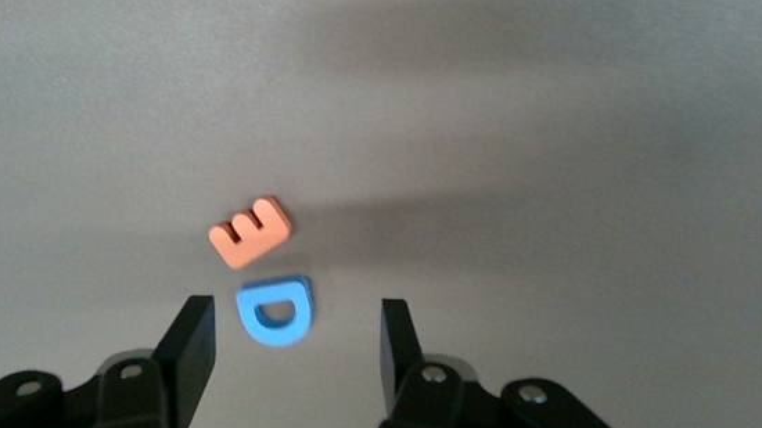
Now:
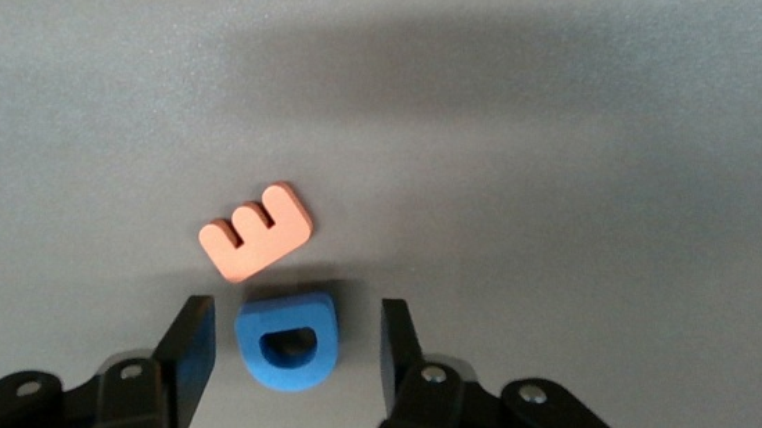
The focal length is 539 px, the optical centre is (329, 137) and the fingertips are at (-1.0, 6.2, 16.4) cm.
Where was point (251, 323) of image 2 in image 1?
[246, 297]
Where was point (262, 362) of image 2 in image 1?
[253, 323]
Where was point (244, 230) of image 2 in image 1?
[241, 231]
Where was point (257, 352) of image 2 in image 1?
[249, 317]
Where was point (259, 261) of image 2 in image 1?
[253, 252]
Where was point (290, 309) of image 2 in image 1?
[276, 286]
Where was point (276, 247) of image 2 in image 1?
[266, 242]
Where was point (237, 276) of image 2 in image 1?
[236, 262]
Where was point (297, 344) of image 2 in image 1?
[281, 311]
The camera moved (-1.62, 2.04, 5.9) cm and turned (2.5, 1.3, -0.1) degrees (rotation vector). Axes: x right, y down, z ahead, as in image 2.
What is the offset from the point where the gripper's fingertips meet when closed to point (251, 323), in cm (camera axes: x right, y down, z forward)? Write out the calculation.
In image 1: (246, 297)
Lens distortion: small
Corrected for the turn = (246, 297) rotated by (-2.5, -1.3, 0.1) degrees = (232, 323)
Shift in x = 232 - 251 = -19 px
Pixels from centre = 232 - 329 = -97 px
Depth = (focal length * move right - pixels from centre * move ahead) / shift = (539 * (-1.62) - (-97) * 5.9) / (-19) = (-873.18 - (-572.3)) / (-19) = -300.88 / (-19) = 15.8 cm
Right of the camera = (x - centre x) * depth / focal length = (251 - 329) * 15.8 / 539 = -2.3 cm
Down from the camera = (y - centre y) * depth / focal length = (323 - 137) * 15.8 / 539 = 5.5 cm
From the fingertips = (right, down, depth) - fingertips = (-2.3, 5.5, 15.8) - (-1.0, 6.2, 16.4) = (-1.3, -0.7, -0.6) cm
Between the fingers? yes
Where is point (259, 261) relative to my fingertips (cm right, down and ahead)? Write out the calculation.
In image 1: (253, 252)
Lens distortion: small
Corrected for the turn = (253, 252) rotated by (-2.5, -1.3, 0.1) degrees = (239, 277)
Shift in x = 239 - 259 = -20 px
Pixels from centre = 239 - 329 = -90 px
Depth = (focal length * move right - pixels from centre * move ahead) / shift = (539 * (-1.62) - (-90) * 5.9) / (-20) = (-873.18 - (-531)) / (-20) = -342.18 / (-20) = 17.1 cm
Right of the camera = (x - centre x) * depth / focal length = (259 - 329) * 17.1 / 539 = -2.2 cm
Down from the camera = (y - centre y) * depth / focal length = (261 - 137) * 17.1 / 539 = 3.9 cm
From the fingertips = (right, down, depth) - fingertips = (-2.2, 3.9, 17.1) - (-1.0, 6.2, 16.4) = (-1.2, -2.3, 0.7) cm
Between the fingers? no
